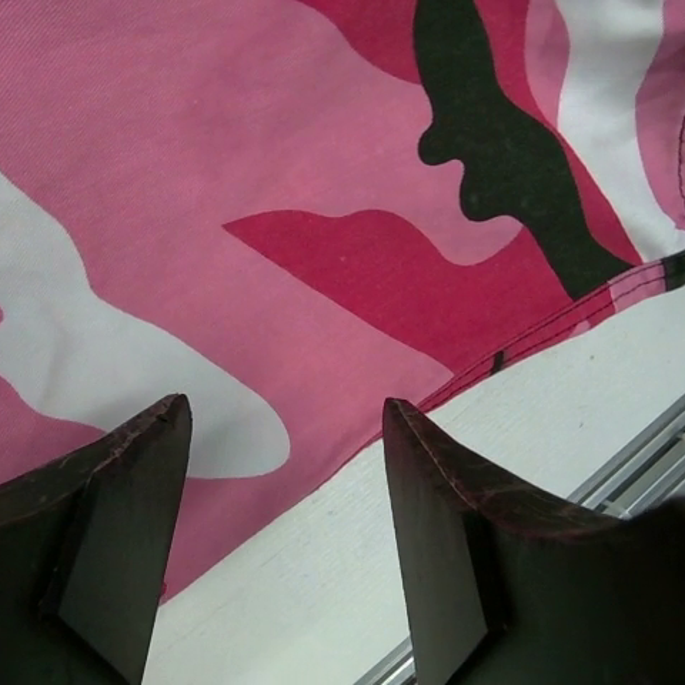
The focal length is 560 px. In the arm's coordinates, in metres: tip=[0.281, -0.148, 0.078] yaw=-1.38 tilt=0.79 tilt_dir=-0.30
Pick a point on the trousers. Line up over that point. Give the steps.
Trousers: pixel (216, 214)
Going straight down, the gripper lands at: (228, 370)
Gap right in the picture ~ -0.004 m
Gap up in the picture ~ 0.052 m
Picture right, in the arm's axes = (cos(yaw), sin(yaw)) = (cos(-1.38), sin(-1.38)) = (0.190, -0.982)
Picture up, in the arm's axes = (-sin(yaw), cos(yaw)) = (0.982, 0.190)
Move = gap right * picture right + gap up * picture up = -0.004 * (0.190, -0.982) + 0.052 * (0.982, 0.190) = (0.050, 0.014) m
New position = tip + move = (0.281, -0.148) + (0.050, 0.014) = (0.331, -0.134) m
Length of the move = sqrt(0.050**2 + 0.014**2) = 0.052 m
Lined up before the move (within 0.02 m)? 0.052 >= 0.02, so no
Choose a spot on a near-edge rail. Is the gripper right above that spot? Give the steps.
Near-edge rail: pixel (667, 444)
Going straight down, the gripper lands at: (228, 370)
Gap right in the picture ~ 0.286 m
Gap up in the picture ~ -0.082 m
Picture right, in the arm's axes = (cos(yaw), sin(yaw)) = (cos(-1.38), sin(-1.38)) = (0.190, -0.982)
Picture up, in the arm's axes = (-sin(yaw), cos(yaw)) = (0.982, 0.190)
Move = gap right * picture right + gap up * picture up = 0.286 * (0.190, -0.982) + (-0.082) * (0.982, 0.190) = (-0.026, -0.296) m
New position = tip + move = (0.281, -0.148) + (-0.026, -0.296) = (0.255, -0.444) m
Length of the move = sqrt((-0.026)**2 + (-0.296)**2) = 0.297 m
Lined up (within 0.02 m)? 0.297 >= 0.02, so no
